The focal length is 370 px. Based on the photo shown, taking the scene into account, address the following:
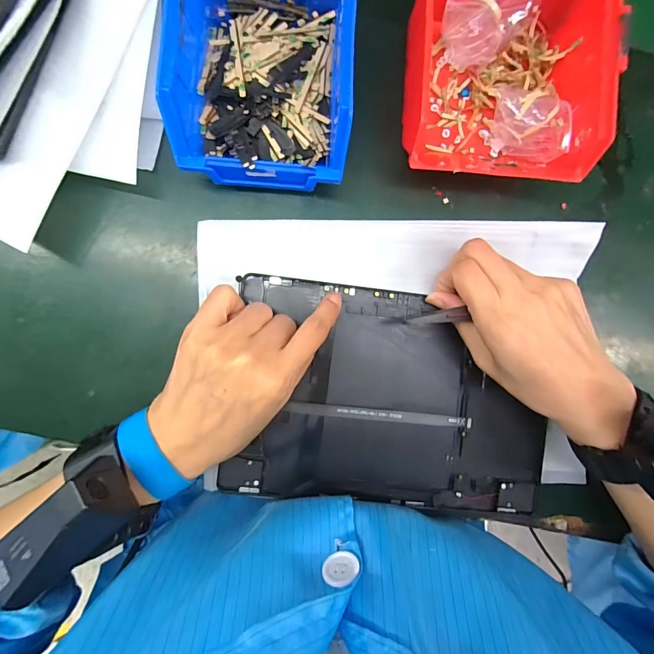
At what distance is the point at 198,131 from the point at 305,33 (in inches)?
4.09

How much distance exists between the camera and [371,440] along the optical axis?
27.5 centimetres

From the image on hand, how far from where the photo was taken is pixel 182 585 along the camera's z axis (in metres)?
0.201

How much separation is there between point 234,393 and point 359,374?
0.105 m

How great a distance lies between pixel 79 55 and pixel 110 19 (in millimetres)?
31

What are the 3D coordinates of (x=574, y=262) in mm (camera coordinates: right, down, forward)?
(184, -48, 270)

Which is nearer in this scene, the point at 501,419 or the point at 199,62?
the point at 199,62

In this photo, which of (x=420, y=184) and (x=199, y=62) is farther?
(x=420, y=184)

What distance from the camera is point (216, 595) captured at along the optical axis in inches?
7.91

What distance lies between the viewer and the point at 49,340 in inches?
10.07

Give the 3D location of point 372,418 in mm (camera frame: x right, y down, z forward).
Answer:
(34, 66, 273)

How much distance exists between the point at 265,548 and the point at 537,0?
39.6 centimetres

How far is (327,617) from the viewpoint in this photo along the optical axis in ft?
0.542

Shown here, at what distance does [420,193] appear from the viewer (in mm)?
277

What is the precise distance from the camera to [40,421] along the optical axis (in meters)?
0.255

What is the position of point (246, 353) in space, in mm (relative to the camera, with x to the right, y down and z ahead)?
(-44, 14, 203)

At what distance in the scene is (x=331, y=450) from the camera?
0.906 feet

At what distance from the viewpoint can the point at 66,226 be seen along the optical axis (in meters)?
0.246

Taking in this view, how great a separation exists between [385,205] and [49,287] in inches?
9.70

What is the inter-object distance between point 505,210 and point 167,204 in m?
0.255

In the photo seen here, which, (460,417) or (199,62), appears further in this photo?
(460,417)
